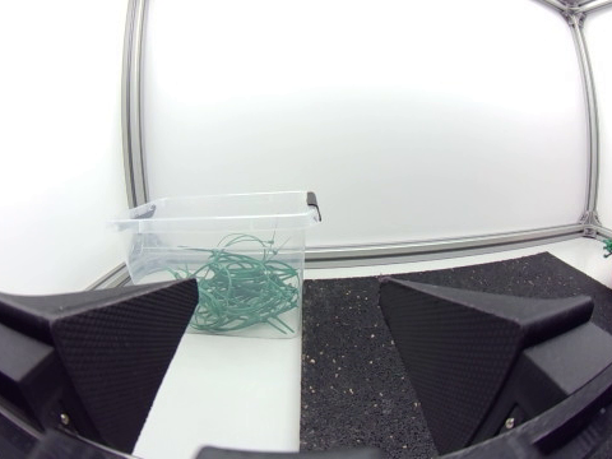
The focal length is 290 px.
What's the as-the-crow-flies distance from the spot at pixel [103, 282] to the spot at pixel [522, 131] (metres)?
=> 1.028 metres
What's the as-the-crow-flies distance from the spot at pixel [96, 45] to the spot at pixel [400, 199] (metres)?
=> 0.736 metres
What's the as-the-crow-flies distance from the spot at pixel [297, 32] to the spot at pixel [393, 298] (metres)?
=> 0.613 metres
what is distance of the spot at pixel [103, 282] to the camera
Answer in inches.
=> 17.4 inches
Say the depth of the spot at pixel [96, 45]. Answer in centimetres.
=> 37.1 centimetres
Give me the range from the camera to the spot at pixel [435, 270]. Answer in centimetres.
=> 52.1 centimetres
